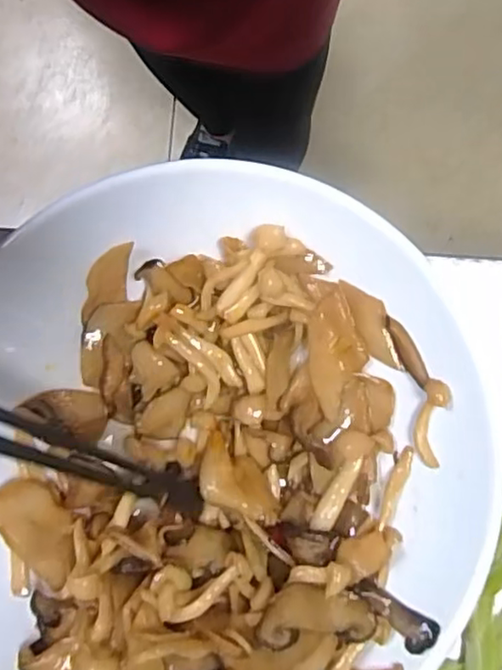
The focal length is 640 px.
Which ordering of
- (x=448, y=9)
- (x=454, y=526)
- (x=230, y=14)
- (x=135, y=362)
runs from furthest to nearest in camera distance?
(x=448, y=9) → (x=230, y=14) → (x=135, y=362) → (x=454, y=526)

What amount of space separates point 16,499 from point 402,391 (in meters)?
0.151

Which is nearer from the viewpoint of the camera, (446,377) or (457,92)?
(446,377)

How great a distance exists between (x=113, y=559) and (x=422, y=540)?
11.3 cm

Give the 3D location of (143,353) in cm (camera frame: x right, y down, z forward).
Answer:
(-4.4, 0.6, 26.6)

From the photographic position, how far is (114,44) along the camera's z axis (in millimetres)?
1088

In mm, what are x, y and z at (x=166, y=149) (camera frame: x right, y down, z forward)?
(-148, -325, 1078)

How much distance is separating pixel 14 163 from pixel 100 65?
230 mm

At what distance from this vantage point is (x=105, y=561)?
24.6cm

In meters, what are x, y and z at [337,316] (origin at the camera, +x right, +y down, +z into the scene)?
(0.035, -0.009, 0.256)

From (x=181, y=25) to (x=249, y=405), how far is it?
45.9 centimetres

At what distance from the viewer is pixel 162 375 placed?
0.263 m

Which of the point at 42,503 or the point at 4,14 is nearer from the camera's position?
the point at 42,503

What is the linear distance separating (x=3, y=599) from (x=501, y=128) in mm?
1098

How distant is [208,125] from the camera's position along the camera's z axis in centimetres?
98.1

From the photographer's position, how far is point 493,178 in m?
1.092

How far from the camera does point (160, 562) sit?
241mm

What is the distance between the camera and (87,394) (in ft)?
0.887

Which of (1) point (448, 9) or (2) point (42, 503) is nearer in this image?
(2) point (42, 503)

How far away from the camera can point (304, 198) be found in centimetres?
24.2

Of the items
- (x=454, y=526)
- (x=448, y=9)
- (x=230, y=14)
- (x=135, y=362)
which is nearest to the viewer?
(x=454, y=526)

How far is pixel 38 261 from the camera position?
251mm

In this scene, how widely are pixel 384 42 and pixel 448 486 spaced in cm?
101.8
